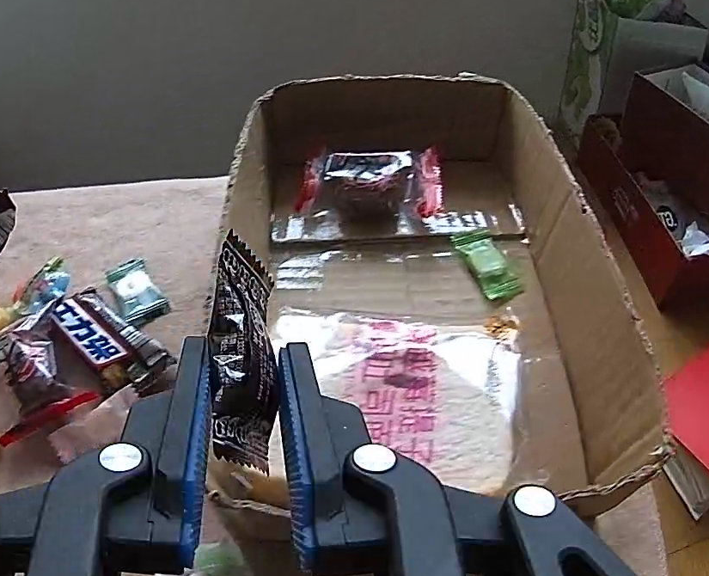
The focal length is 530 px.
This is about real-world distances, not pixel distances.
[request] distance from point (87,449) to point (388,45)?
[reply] ~68.2 centimeters.
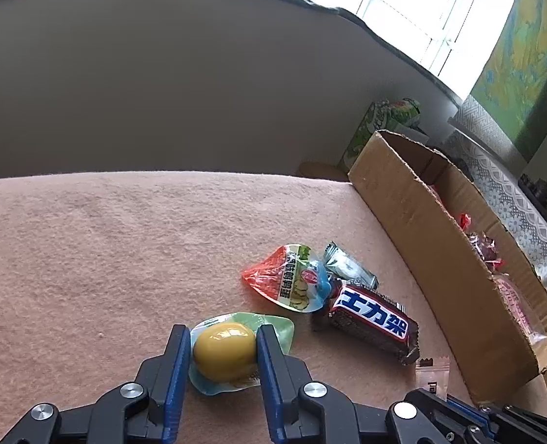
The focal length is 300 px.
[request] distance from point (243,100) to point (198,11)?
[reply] ~23.5 centimeters.
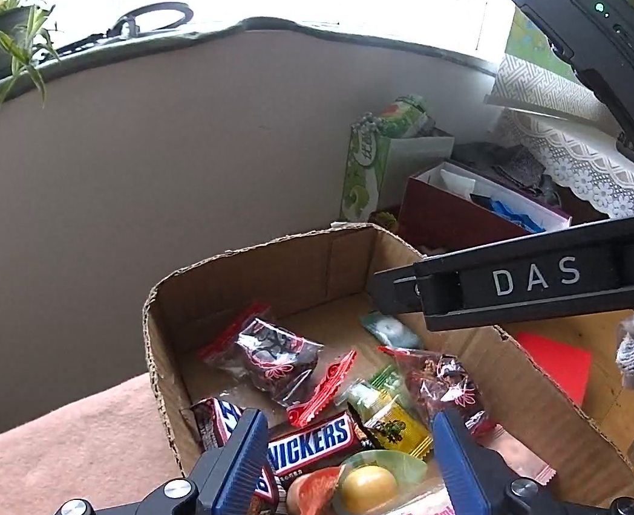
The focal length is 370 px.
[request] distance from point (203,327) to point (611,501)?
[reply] ~26.8 centimeters.
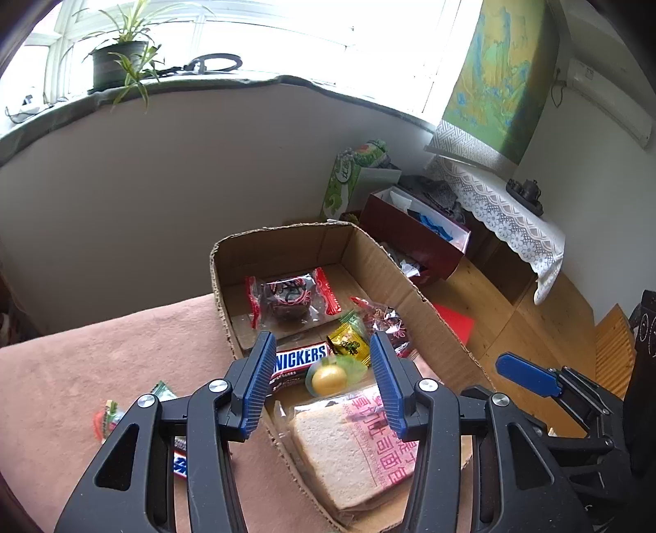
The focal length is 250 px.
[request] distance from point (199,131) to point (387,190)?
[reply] ~55.9 centimeters.
